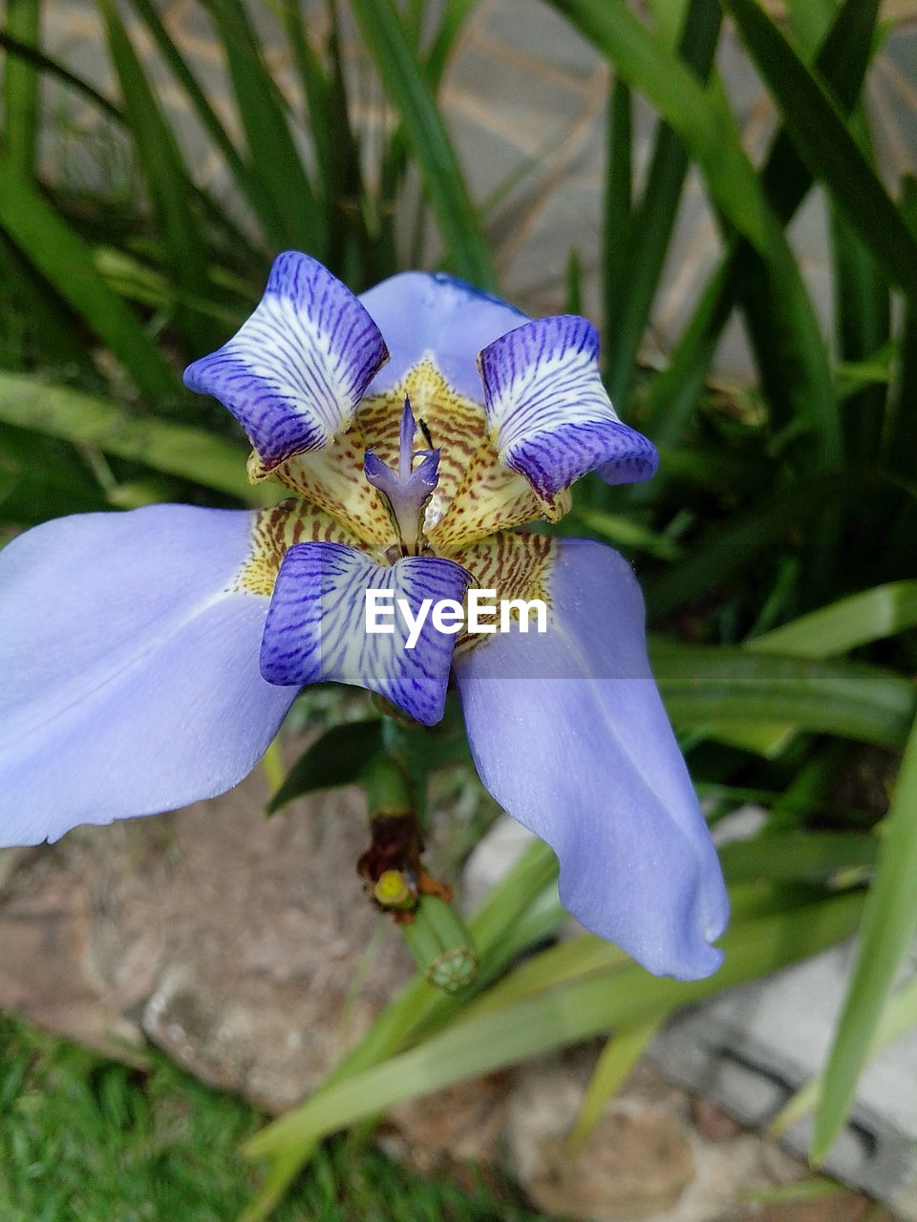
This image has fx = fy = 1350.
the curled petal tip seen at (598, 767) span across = 2.3 centimetres
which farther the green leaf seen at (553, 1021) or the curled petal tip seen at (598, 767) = The green leaf
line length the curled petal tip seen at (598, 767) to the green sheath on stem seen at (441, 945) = 3.0 centimetres
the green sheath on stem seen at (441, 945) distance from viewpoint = 17.0 centimetres
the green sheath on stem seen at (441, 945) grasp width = 0.7 centimetres
